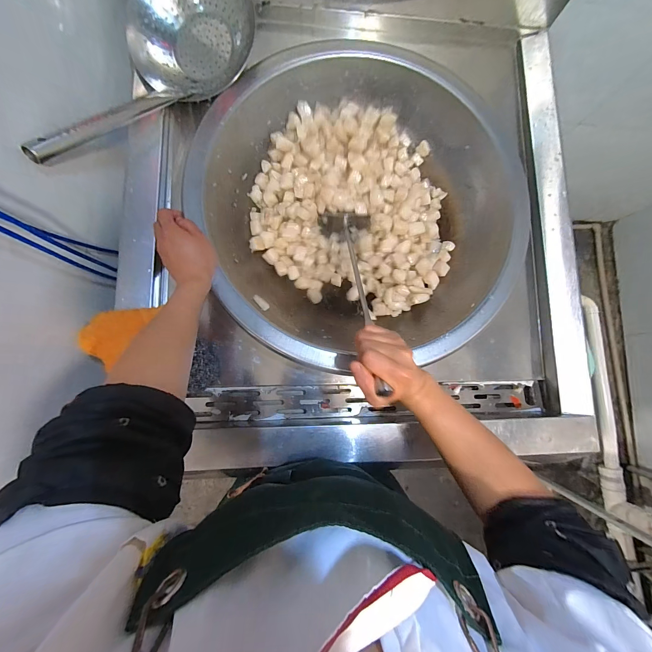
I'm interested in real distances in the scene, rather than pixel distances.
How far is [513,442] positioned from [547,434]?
0.060 meters

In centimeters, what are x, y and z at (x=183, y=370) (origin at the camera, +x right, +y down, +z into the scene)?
(-16.7, 5.2, 35.6)

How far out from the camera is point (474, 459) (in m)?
0.351

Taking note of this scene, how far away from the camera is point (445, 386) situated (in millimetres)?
549

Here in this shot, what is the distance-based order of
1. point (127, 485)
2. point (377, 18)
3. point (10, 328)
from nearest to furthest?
point (127, 485)
point (10, 328)
point (377, 18)

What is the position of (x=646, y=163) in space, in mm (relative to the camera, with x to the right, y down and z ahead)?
(1274, -645, 1185)

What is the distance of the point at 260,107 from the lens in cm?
54.5

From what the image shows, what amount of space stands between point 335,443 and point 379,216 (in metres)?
0.435

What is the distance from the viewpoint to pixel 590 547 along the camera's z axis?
0.916 feet

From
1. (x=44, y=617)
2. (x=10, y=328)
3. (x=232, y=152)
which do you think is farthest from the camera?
(x=232, y=152)

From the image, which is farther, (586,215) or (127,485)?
(586,215)

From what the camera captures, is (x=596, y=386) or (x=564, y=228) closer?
(x=564, y=228)

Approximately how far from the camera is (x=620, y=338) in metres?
1.494

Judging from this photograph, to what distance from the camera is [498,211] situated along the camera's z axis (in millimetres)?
555

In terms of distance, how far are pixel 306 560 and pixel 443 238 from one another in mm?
615

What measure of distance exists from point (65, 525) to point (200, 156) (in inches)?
19.72

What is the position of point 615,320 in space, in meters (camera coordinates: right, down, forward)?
(1.472, -0.025, 1.512)

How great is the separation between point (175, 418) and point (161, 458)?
1.38 inches

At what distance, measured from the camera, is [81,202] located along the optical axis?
47.8cm

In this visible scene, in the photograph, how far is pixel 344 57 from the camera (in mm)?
545

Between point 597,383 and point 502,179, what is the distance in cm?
129.4

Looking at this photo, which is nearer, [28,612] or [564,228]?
[28,612]

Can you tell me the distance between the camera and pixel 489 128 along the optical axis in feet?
1.817
